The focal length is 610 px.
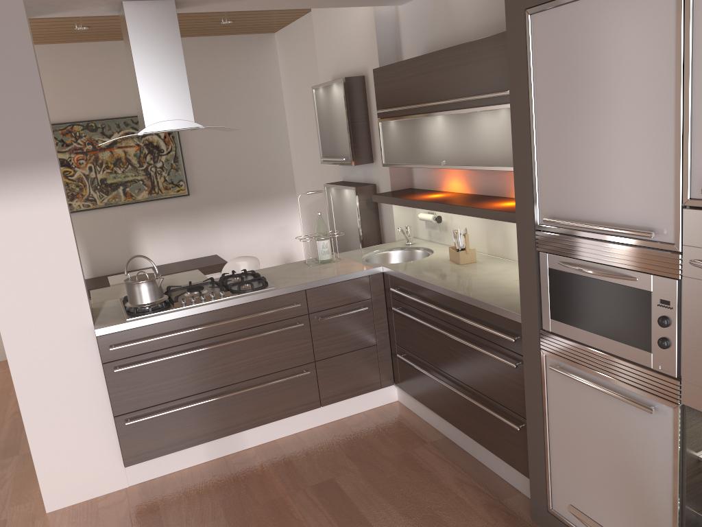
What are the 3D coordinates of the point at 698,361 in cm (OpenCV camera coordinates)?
(98, 28, 172)

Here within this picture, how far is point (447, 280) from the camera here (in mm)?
3118

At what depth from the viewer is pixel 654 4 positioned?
1641mm

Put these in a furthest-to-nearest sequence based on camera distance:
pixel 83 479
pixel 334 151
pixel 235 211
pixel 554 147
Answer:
pixel 235 211 > pixel 334 151 > pixel 83 479 > pixel 554 147

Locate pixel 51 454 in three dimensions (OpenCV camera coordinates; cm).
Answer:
(-150, 96, 305)

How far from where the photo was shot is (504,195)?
10.8 feet

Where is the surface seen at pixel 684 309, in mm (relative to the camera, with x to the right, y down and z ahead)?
(946, 131, 1725)

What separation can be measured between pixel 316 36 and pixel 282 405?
2941mm

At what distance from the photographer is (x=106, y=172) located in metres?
5.64

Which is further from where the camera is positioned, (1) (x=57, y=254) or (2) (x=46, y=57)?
(2) (x=46, y=57)

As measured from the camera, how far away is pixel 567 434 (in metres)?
2.31

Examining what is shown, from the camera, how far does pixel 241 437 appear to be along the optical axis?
11.3 ft

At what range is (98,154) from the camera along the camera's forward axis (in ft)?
18.3

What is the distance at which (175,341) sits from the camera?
314 centimetres

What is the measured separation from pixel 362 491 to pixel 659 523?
4.55 ft

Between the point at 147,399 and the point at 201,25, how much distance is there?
3468mm

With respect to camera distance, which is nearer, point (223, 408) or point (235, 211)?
point (223, 408)

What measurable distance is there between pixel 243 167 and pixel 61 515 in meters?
3.86

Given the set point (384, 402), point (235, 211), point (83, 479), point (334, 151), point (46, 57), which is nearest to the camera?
point (83, 479)

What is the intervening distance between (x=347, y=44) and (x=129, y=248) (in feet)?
9.65

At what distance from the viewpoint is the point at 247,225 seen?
248 inches

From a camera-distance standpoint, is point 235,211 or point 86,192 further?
point 235,211

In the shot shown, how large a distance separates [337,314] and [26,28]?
2060 millimetres
